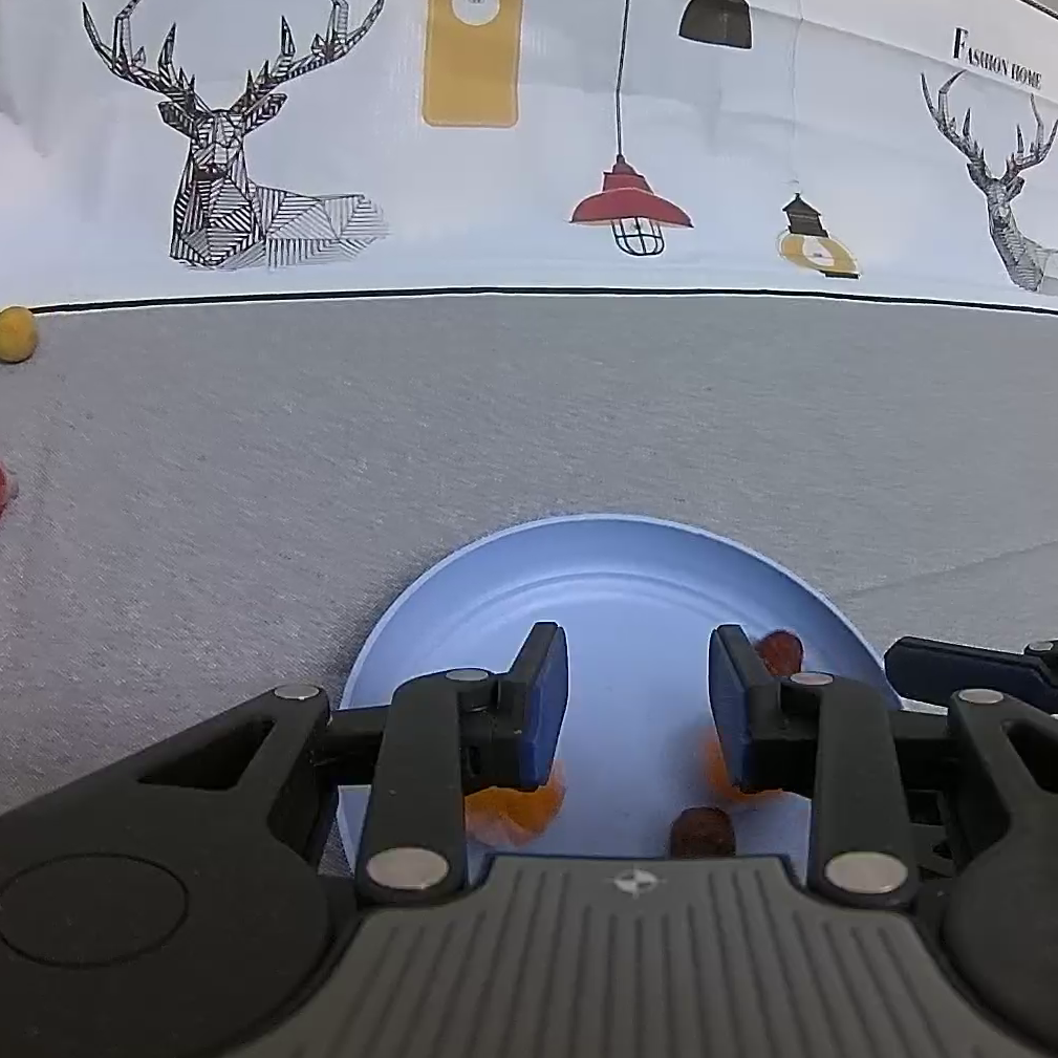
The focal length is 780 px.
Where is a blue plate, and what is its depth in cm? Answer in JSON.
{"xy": [639, 592], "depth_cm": 29.0}
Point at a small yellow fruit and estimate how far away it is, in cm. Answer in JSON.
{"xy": [15, 327], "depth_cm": 26.6}
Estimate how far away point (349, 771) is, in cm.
9.1
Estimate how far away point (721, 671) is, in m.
0.13
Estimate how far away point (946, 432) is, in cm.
42.8
